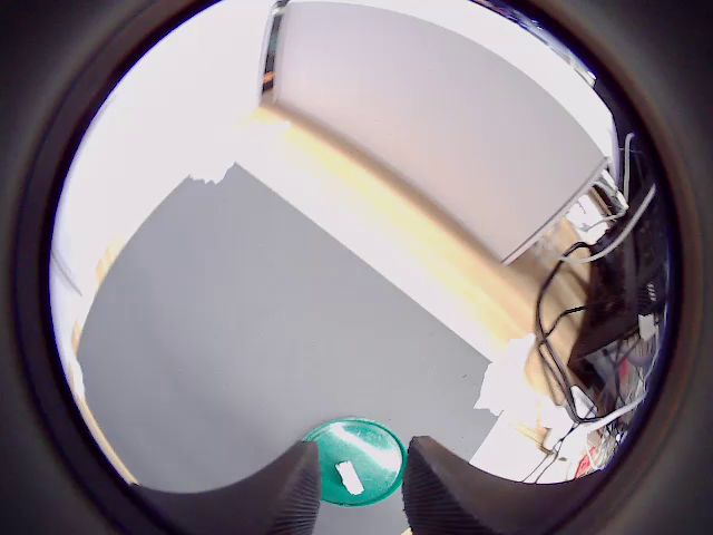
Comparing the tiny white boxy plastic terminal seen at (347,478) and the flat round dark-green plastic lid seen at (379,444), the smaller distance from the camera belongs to the tiny white boxy plastic terminal.
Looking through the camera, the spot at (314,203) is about 27.7 cm away.
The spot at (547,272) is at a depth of 29.9 cm.
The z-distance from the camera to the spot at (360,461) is 19.6 cm.
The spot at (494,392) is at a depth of 23.5 cm.
